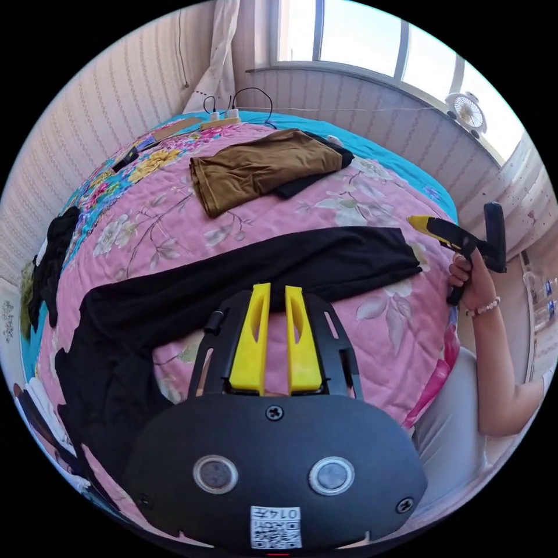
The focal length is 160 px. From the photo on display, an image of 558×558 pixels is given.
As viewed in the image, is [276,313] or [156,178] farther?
[156,178]

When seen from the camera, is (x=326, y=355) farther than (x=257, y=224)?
No

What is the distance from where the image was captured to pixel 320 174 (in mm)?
323

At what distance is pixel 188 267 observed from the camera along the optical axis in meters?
0.23

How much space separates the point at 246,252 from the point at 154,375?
8.99 inches

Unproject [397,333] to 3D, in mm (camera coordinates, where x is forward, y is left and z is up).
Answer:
(196, -169, -73)

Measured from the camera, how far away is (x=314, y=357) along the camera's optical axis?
72 millimetres

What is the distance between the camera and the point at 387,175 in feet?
1.19

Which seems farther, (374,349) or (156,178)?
(156,178)

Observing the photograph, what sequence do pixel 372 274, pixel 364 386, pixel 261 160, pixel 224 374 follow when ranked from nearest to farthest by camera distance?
pixel 224 374 < pixel 364 386 < pixel 372 274 < pixel 261 160

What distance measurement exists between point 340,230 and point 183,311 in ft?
0.90

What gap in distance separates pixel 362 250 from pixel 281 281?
0.14m

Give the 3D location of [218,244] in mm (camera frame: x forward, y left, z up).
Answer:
(253, 104, 65)

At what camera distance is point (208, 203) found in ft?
0.90

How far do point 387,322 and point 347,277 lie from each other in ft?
0.29

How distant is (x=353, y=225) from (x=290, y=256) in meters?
0.14

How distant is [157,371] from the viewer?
172 mm

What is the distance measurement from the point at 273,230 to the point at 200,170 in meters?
0.28

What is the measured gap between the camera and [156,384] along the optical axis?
16.1 centimetres

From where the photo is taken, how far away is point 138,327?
188 mm

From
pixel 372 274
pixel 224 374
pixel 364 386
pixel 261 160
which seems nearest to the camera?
pixel 224 374

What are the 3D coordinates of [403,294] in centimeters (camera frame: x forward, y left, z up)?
(22.0, -19.5, -1.8)

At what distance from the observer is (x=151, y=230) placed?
0.851 ft
